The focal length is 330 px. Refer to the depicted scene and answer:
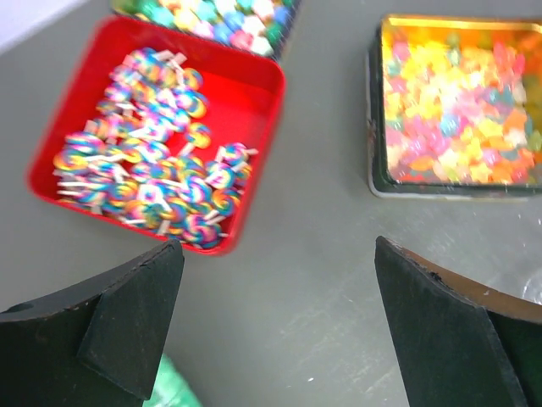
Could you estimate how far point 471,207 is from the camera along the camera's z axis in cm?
33.6

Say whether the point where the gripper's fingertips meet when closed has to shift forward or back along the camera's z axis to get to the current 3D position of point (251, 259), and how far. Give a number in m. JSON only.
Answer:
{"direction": "forward", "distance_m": 0.176}

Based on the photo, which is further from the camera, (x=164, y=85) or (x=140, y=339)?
(x=164, y=85)

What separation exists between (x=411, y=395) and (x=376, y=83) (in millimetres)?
278

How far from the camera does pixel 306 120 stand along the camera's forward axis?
1.157 ft

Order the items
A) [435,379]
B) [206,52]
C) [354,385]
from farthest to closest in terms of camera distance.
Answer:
[206,52] → [354,385] → [435,379]

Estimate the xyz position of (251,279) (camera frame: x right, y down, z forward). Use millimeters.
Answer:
(-23, 73, 321)

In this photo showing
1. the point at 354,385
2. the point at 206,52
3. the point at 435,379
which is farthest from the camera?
the point at 206,52

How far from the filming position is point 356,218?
33.3cm

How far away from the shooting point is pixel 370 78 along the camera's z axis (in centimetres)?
33.7

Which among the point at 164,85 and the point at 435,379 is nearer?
the point at 435,379

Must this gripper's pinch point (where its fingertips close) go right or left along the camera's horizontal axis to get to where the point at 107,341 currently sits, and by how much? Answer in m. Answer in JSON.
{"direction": "left", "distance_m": 0.045}

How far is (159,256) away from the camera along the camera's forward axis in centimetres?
12.2

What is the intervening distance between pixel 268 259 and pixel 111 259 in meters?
0.15

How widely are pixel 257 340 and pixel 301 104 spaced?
0.800ft

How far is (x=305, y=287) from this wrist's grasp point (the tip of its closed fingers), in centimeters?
18.4

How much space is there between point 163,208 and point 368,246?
20.2cm

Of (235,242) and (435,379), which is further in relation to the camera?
(235,242)

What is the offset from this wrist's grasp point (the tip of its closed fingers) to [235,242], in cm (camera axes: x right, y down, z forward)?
(-3.8, 1.7, 16.5)

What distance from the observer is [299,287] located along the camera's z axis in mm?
320

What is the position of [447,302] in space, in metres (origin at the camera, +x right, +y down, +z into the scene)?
(0.044, 0.025, 0.084)

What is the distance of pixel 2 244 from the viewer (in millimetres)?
326

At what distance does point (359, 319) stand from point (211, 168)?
0.20 m

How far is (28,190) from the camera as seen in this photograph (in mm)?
336

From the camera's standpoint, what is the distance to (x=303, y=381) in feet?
1.00

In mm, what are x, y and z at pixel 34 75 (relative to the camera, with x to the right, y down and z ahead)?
(-266, -141, 360)

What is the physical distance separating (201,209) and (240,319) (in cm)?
11.1
